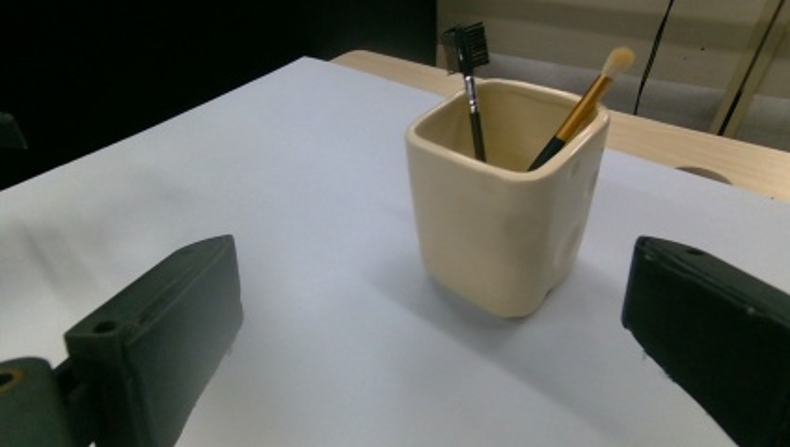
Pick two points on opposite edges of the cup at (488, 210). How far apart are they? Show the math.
Actual size ≈ 12.9 cm
Edges: (467, 298), (519, 83)
Apparent size = √((519 - 467)² + (298 - 83)²) = 221 px
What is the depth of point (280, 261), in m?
0.309
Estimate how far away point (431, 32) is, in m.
1.360
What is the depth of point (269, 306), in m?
0.279
